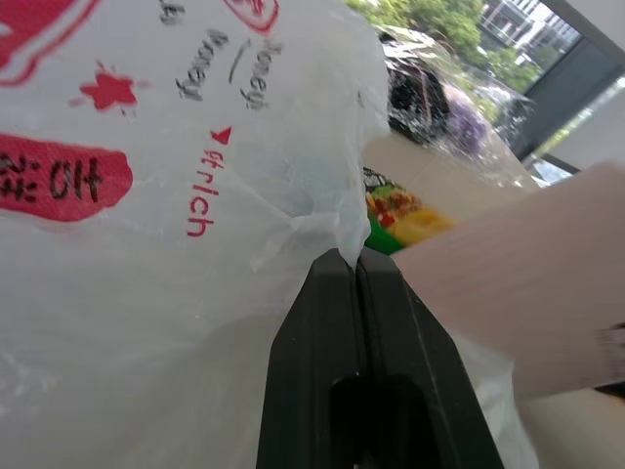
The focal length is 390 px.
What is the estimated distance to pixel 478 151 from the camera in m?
0.594

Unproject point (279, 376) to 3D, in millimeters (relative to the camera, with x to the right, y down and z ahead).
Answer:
(-5, 22, 61)

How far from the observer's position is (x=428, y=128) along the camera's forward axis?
1.672 ft

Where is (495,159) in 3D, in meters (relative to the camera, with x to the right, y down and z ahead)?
(0.298, -0.125, 0.623)

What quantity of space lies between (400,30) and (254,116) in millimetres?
552

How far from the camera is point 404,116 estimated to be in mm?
489

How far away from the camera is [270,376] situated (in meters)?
0.062

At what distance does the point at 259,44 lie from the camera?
0.126 metres

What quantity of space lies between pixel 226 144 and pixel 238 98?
15mm

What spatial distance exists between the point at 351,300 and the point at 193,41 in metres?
0.097

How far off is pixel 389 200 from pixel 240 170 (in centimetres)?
20.3

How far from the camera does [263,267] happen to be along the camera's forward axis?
0.351ft

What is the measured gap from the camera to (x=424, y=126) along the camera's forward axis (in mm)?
506

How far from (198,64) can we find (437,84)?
47.6 cm

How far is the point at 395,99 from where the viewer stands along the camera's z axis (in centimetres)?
48.3

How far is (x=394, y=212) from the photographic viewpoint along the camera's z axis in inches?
11.74

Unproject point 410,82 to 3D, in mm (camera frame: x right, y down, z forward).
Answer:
(126, -198, 492)
